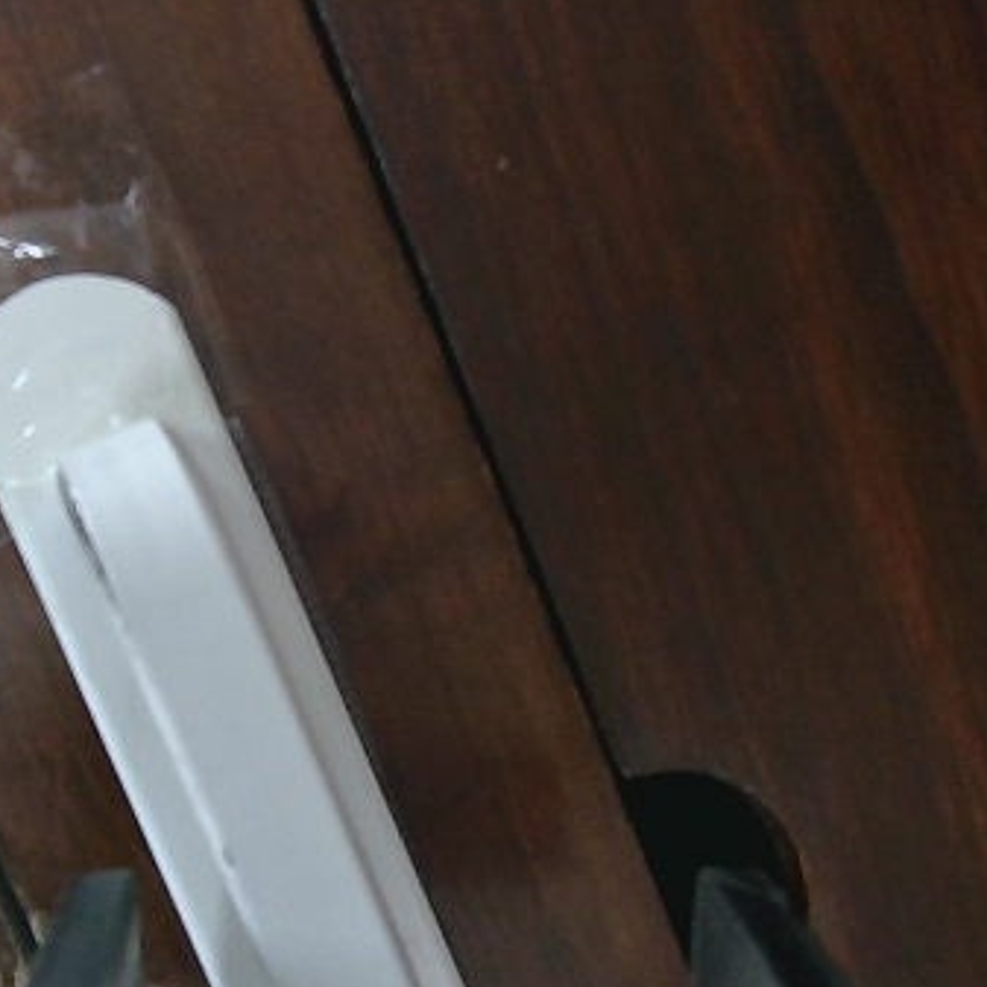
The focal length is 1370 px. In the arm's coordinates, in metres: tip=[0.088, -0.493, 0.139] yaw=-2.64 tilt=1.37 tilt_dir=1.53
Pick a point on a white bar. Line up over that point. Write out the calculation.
White bar: pixel (80, 390)
Spot straight below the gripper: (415, 901)
Offset right in the picture: about -0.069 m
Offset up in the picture: about 0.017 m
Picture right, in the arm's axes = (cos(yaw), sin(yaw)) = (cos(-2.64), sin(-2.64)) = (-0.877, -0.481)
Picture up, in the arm's axes = (-sin(yaw), cos(yaw)) = (0.481, -0.877)
Move = offset right * picture right + offset up * picture up = -0.069 * (-0.877, -0.481) + 0.017 * (0.481, -0.877) = (0.069, 0.018) m
Goal = tip + move = (0.088, -0.493) + (0.069, 0.018) = (0.157, -0.475) m
Distance to move = sqrt(0.069^2 + 0.018^2) = 0.071 m
Lined up already (within 0.02 m)? 0.071 >= 0.02, so no
